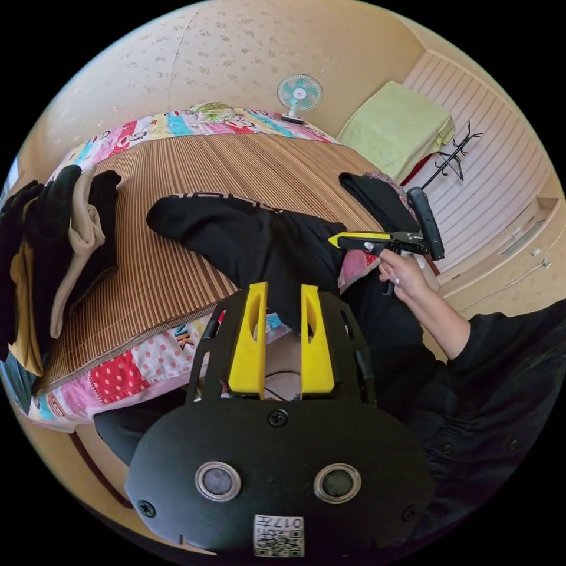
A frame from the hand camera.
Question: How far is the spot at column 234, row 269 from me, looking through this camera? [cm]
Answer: 31.5 centimetres.

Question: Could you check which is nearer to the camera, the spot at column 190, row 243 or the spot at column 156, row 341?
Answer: The spot at column 156, row 341.

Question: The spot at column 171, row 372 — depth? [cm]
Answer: 24.8 centimetres.

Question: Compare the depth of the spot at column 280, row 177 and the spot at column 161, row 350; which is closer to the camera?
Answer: The spot at column 161, row 350.

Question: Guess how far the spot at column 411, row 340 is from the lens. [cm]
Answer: 40.6 centimetres.

